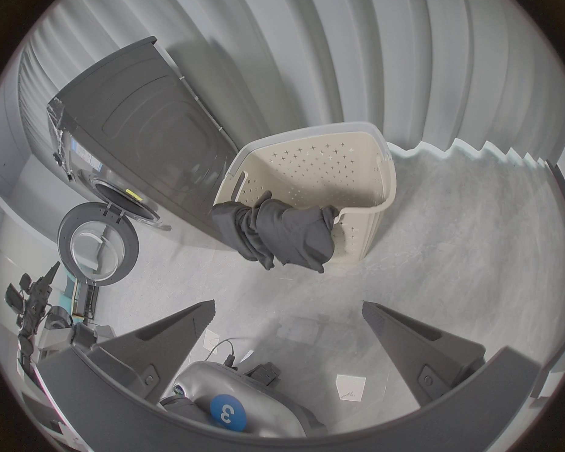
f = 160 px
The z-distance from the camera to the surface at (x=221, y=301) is 0.641 m.
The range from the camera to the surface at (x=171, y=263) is 0.907 m.
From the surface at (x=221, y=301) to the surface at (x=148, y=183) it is 0.553 m.
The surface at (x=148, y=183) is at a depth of 0.338 m.
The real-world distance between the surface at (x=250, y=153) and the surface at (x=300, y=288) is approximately 0.483 m.
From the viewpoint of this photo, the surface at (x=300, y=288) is 0.542 m away.
